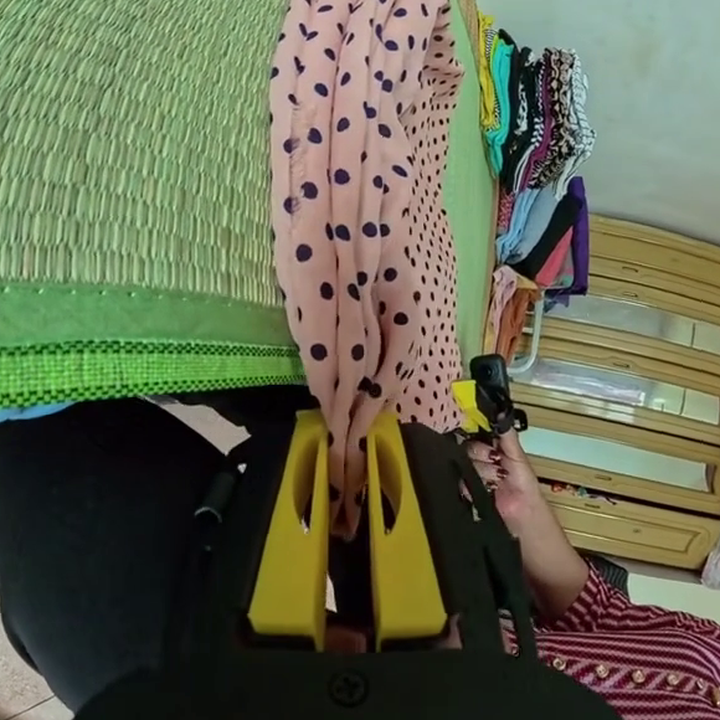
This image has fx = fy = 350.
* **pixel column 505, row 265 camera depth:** 1411 mm
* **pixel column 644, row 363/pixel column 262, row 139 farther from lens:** pixel column 644, row 363
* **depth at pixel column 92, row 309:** 75 mm
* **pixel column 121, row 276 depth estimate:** 82 mm
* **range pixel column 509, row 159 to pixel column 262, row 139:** 956 mm
